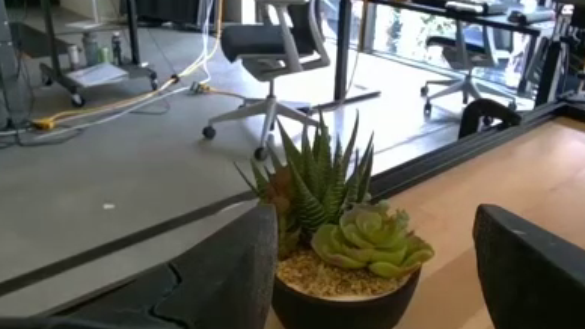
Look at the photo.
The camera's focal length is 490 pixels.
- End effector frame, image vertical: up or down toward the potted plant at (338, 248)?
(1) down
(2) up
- 1
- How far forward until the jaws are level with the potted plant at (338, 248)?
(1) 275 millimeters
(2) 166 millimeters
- 2
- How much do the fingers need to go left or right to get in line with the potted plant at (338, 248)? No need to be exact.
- 8 millimeters left
